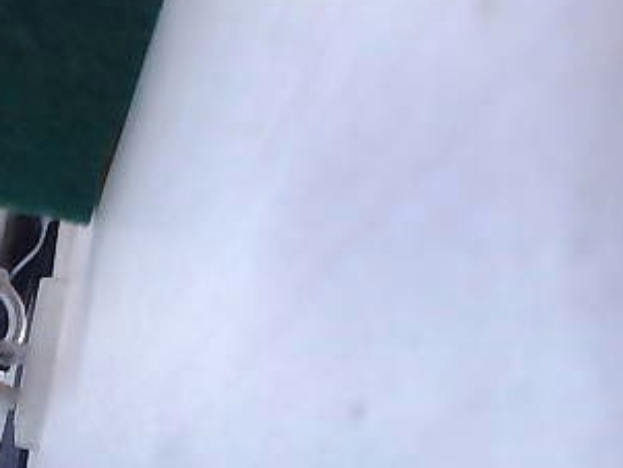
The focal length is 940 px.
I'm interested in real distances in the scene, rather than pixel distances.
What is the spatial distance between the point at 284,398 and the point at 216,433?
0.065 feet

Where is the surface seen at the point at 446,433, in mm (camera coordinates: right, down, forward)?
(6, 9, 44)

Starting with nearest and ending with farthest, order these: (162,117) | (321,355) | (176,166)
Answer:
(321,355) < (176,166) < (162,117)

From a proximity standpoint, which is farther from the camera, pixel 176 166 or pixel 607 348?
pixel 176 166

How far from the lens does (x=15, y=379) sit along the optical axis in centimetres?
35.9

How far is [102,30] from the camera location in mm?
201

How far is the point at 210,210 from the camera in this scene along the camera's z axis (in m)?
0.11

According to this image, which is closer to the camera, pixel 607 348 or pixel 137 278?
pixel 607 348

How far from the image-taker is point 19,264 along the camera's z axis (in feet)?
1.64

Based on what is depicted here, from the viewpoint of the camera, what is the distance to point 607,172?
0.04 meters

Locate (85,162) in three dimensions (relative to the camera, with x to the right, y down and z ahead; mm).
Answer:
(-59, -19, 243)

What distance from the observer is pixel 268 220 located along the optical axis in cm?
8.3

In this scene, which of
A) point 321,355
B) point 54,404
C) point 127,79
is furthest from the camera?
point 54,404

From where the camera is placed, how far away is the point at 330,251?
0.07 metres

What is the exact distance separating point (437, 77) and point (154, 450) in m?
0.08

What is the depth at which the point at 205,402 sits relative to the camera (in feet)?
0.31

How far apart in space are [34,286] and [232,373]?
434 millimetres

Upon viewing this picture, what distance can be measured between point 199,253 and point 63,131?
134 mm

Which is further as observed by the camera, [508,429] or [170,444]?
[170,444]

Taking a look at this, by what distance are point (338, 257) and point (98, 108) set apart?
172 millimetres

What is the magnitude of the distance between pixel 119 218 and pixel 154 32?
0.04 meters

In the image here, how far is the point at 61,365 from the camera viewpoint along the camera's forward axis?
0.29 meters

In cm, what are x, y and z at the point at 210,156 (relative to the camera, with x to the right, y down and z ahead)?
(-1.2, -1.0, 11.5)
